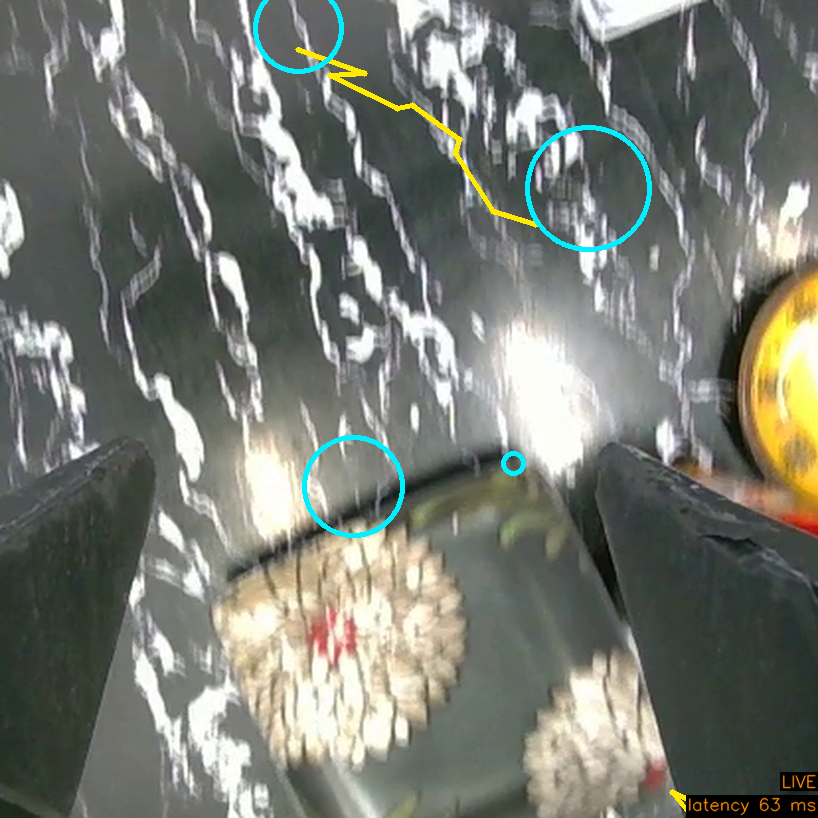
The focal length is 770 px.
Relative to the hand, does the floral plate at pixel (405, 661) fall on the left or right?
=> Right.
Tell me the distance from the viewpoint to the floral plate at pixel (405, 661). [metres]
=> ~0.413 m.
